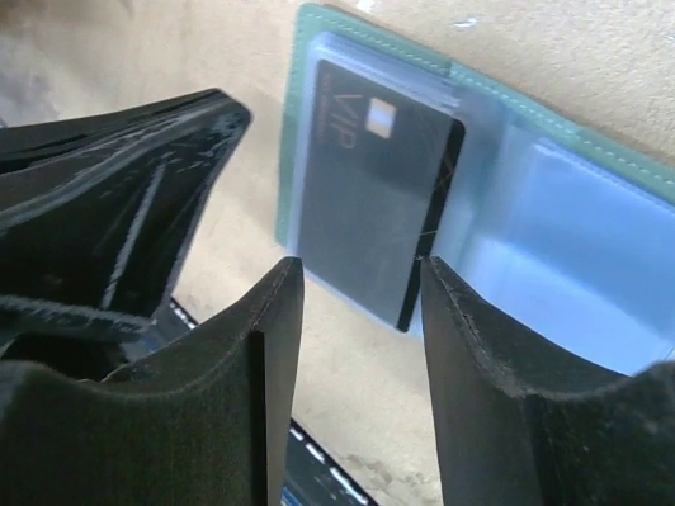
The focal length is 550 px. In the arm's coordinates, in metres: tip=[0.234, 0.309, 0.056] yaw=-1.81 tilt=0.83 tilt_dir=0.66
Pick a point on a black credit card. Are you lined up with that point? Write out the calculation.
Black credit card: at (385, 145)
Spot straight below the gripper: (427, 228)
Offset right in the picture ~ -0.015 m
Offset up in the picture ~ 0.024 m
Picture right, in the arm's axes = (cos(yaw), sin(yaw)) = (cos(-1.81), sin(-1.81)) = (-0.237, -0.972)
Picture up, in the arm's axes = (-sin(yaw), cos(yaw)) = (0.972, -0.237)
Move = offset right * picture right + offset up * picture up = -0.015 * (-0.237, -0.972) + 0.024 * (0.972, -0.237) = (0.027, 0.009) m
Target = tip + move = (0.234, 0.309) + (0.027, 0.009) = (0.261, 0.318) m
Length of the move = sqrt(0.027**2 + 0.009**2) = 0.028 m
Lined up (within 0.02 m)? 0.028 >= 0.02, so no
